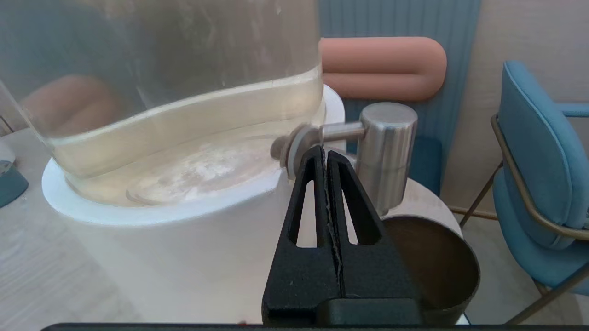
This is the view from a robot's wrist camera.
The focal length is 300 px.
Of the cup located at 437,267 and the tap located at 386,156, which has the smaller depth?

Closer: the tap

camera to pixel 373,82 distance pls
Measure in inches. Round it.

42 in.

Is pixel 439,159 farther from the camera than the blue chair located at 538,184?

Yes

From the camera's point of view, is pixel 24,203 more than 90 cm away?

No

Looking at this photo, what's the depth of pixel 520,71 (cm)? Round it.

70 cm or so.

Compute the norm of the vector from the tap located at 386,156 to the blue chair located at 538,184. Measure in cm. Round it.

The distance is about 66 cm.

